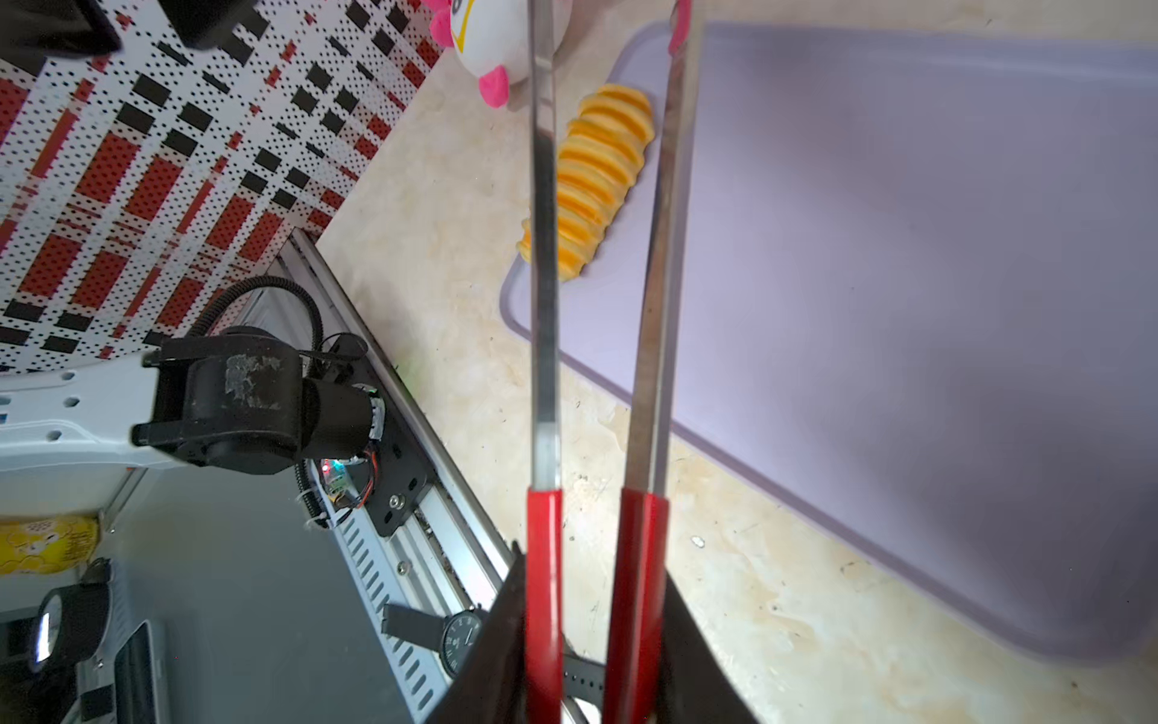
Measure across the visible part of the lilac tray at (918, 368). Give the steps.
True size ≈ 28.9 cm
Opposite edges: (913, 582), (939, 36)
Size in the image = √((939 - 913)² + (582 - 36)²) = 547 px
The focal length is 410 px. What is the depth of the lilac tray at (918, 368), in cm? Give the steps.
Depth = focal length × true size / size in the image = 410 × 28.9 / 547 = 21.7 cm
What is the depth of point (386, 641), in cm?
32.2
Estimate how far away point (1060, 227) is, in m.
0.201
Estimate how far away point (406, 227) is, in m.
0.436
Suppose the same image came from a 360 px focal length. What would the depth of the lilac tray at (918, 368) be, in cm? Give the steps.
Depth = focal length × true size / size in the image = 360 × 28.9 / 547 = 19.0 cm
